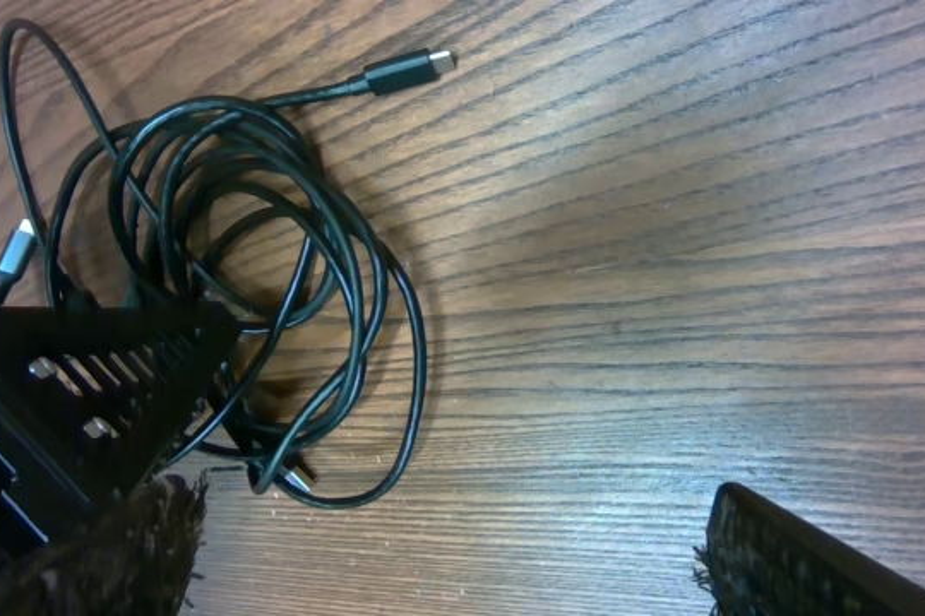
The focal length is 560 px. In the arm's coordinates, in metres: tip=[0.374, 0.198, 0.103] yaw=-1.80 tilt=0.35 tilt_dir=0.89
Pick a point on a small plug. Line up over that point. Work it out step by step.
Small plug: at (12, 262)
Where the gripper would land: (562, 321)
Offset right in the image ≈ -0.254 m
Offset up in the image ≈ 0.006 m
Image right, in the arm's axes = (cos(yaw), sin(yaw)) = (cos(-1.80), sin(-1.80)) = (-0.227, -0.974)
Image up, in the arm's axes = (-sin(yaw), cos(yaw)) = (0.974, -0.227)
Move = offset right · image right + offset up · image up = -0.254 · (-0.227, -0.974) + 0.006 · (0.974, -0.227) = (0.064, 0.246) m
Target = tip + move = (0.374, 0.198) + (0.064, 0.246) = (0.438, 0.444) m
Length of the move = √(0.064² + 0.246²) = 0.254 m
Lined up already (within 0.02 m)? 0.254 ≥ 0.02, so no
